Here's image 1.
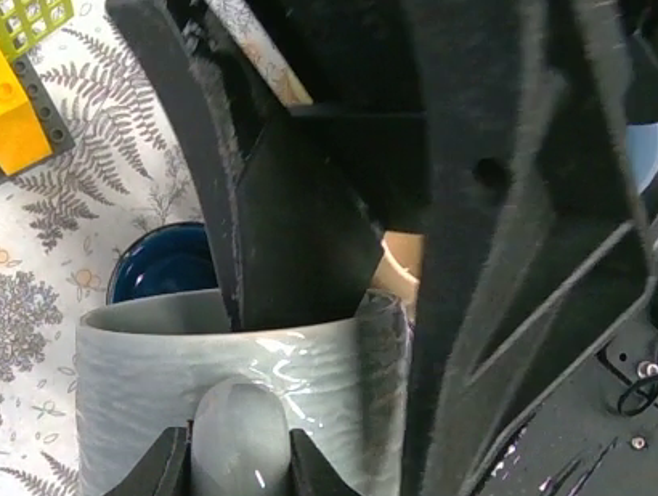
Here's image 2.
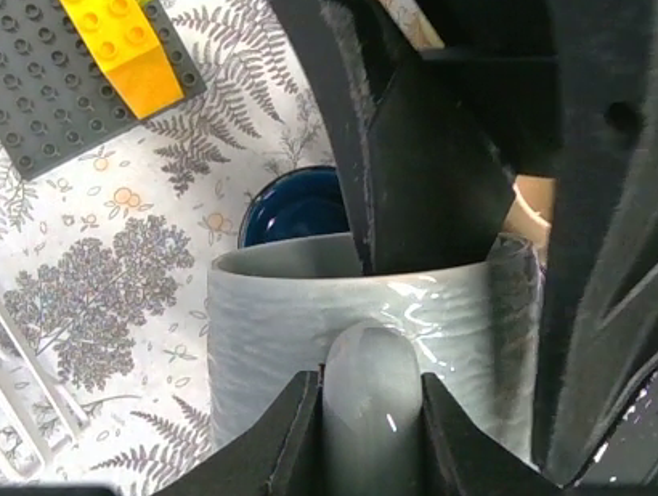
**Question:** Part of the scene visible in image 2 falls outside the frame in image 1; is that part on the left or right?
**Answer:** left

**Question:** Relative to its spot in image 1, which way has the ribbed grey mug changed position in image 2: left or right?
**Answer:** right

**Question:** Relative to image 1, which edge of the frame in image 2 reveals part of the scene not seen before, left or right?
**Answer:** left

